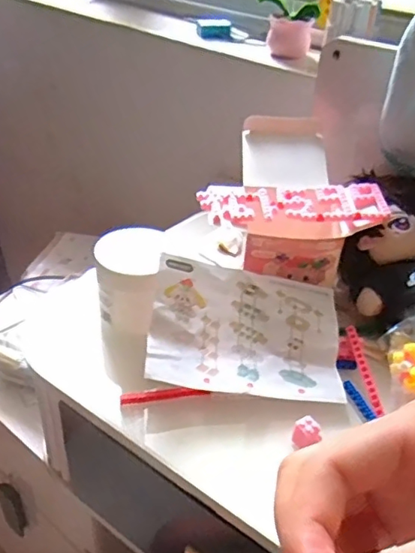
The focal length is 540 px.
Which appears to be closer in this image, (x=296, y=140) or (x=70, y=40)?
(x=296, y=140)

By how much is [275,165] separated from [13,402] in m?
0.42

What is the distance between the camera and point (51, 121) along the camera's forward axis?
3.463 ft

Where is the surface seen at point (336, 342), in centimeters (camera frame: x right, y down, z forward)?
(11.6, 6.0, 48.6)

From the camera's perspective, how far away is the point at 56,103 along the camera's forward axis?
102.6 cm

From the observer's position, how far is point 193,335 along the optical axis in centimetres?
46.0

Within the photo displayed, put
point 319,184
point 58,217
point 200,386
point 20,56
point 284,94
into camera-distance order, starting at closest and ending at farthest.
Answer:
point 200,386 < point 319,184 < point 284,94 < point 20,56 < point 58,217

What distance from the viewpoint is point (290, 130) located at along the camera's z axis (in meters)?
0.62

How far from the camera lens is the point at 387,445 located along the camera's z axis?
0.17 m

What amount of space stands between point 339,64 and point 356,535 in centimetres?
51.9

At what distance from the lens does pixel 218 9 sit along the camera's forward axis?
84.6 centimetres

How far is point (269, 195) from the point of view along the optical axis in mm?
546

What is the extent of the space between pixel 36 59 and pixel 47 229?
0.36 metres

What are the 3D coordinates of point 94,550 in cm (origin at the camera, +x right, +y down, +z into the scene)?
(-13.7, 33.3, 63.3)

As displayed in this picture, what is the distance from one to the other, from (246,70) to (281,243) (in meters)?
0.35

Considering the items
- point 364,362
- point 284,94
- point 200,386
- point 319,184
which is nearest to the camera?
point 200,386

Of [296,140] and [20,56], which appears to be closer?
[296,140]

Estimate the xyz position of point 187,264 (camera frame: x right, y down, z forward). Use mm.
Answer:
(-18, -10, 487)

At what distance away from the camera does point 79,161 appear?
1061mm

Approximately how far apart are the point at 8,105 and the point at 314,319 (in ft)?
2.86

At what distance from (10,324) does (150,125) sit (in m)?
0.41

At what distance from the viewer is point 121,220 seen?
1073 mm

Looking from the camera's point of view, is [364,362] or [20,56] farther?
[20,56]
